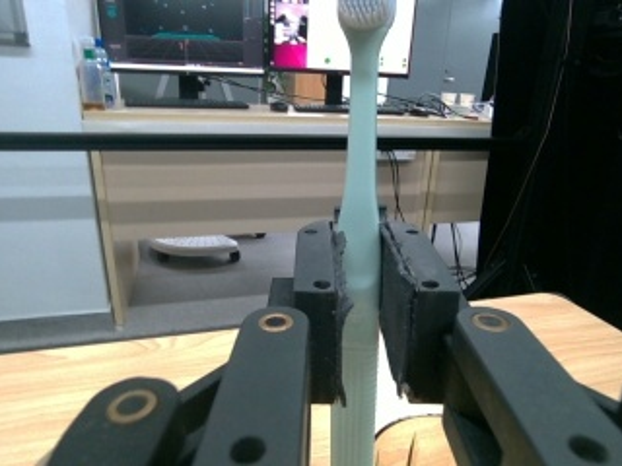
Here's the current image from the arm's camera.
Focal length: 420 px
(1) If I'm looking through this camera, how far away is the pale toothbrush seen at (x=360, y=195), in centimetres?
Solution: It's roughly 9.4 cm from the lens.
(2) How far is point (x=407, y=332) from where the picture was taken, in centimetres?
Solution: It's about 8.0 cm away.
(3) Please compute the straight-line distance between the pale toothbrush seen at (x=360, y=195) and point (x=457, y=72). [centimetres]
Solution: Somewhere around 405.5 cm.
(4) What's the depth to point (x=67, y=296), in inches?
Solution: It's 54.6 in away.
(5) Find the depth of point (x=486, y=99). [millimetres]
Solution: I'd estimate 1856 mm.
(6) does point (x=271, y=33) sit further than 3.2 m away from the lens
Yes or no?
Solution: no
